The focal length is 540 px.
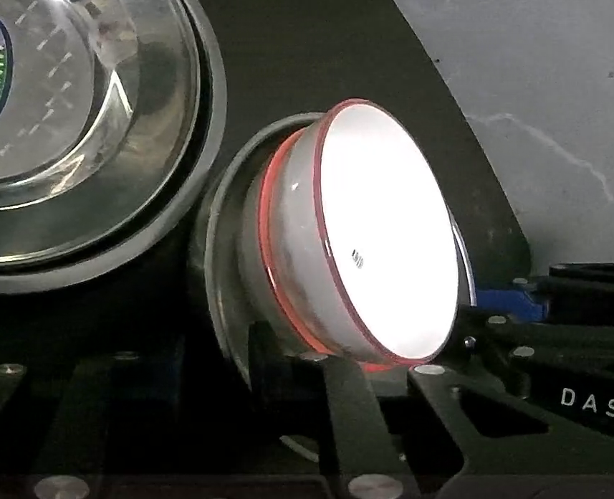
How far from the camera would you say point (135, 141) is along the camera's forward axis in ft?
0.60

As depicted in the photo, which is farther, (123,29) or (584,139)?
(584,139)

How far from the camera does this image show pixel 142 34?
188mm

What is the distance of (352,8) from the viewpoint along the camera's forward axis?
315 millimetres

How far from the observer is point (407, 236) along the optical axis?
16.1 cm

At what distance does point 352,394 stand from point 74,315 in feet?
0.37

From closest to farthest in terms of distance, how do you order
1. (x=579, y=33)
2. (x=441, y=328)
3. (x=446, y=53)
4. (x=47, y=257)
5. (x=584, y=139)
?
(x=47, y=257) → (x=441, y=328) → (x=579, y=33) → (x=584, y=139) → (x=446, y=53)

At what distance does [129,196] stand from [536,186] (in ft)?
0.96

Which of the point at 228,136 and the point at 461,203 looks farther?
the point at 461,203

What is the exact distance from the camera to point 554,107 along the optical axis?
32.2cm

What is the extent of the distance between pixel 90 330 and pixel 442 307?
4.51 inches

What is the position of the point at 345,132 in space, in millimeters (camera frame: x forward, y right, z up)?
(154, 12, 34)

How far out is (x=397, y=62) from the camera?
0.33 metres

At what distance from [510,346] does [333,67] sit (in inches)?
7.20

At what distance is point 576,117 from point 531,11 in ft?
0.25

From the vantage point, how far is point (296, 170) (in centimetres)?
14.3

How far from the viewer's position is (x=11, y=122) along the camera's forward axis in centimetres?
15.9

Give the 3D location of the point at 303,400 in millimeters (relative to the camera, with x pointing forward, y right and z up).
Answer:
(97, 0, -28)

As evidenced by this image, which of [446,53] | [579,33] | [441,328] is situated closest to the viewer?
[441,328]

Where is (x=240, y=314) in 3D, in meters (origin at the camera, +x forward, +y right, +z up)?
(0.149, -0.018, -0.018)

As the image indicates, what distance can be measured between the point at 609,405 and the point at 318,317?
0.297 ft

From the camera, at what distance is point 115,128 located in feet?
0.60

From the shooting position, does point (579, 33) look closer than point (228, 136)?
No
